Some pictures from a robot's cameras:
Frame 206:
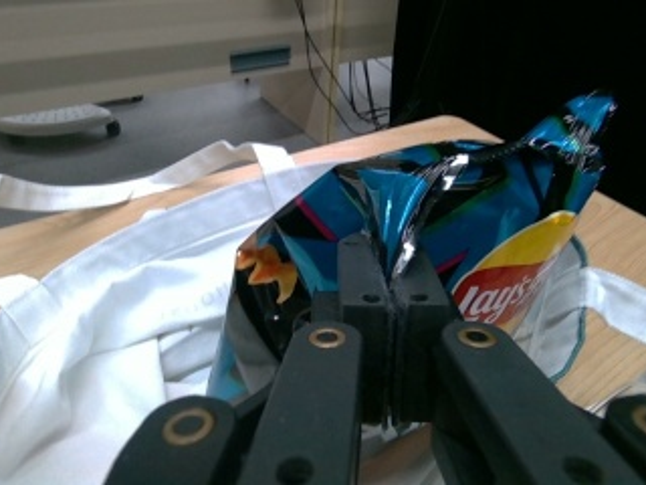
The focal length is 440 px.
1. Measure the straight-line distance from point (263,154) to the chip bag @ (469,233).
about 215 millimetres
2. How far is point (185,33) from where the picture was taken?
about 1248 millimetres
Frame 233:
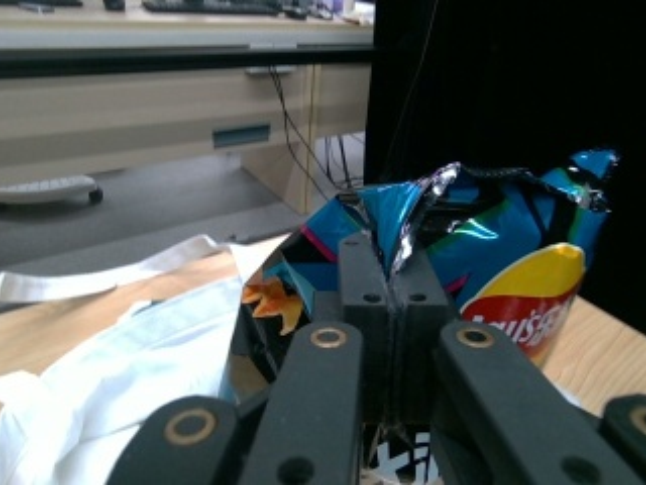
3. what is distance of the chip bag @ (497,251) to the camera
about 123 millimetres
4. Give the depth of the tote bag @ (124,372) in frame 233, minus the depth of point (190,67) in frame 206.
-1002 millimetres
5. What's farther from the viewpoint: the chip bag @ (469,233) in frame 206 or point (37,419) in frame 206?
point (37,419) in frame 206
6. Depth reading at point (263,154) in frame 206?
about 316 millimetres
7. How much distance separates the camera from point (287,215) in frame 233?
about 1786 millimetres
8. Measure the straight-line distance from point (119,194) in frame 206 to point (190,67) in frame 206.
about 1036 millimetres
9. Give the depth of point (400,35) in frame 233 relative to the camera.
about 1334 millimetres
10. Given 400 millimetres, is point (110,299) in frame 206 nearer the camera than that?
yes
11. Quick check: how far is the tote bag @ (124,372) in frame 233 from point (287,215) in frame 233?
about 1486 millimetres
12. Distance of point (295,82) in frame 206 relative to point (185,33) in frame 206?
about 550 millimetres
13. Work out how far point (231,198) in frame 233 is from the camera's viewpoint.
about 1876 millimetres
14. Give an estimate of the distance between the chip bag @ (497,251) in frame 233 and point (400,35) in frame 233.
about 1381 millimetres
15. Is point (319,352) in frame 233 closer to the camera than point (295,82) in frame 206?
yes
